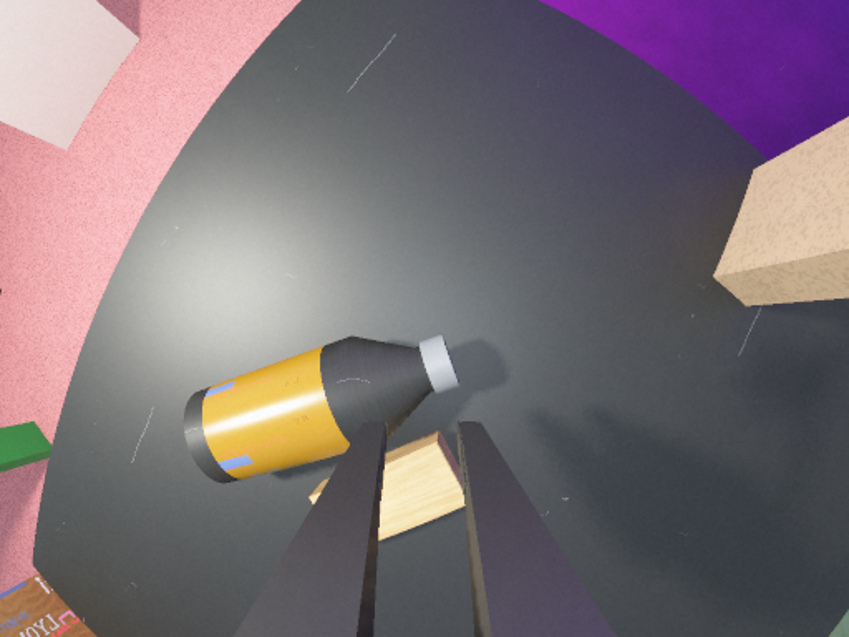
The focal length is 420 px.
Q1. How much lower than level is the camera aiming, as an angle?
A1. about 86 degrees

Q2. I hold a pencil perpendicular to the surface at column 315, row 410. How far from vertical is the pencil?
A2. about 1 degree

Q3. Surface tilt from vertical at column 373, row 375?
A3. about 56 degrees

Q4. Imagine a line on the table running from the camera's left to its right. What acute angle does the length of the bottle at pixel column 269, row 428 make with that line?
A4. about 19 degrees

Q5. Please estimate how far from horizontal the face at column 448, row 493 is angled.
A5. about 0 degrees

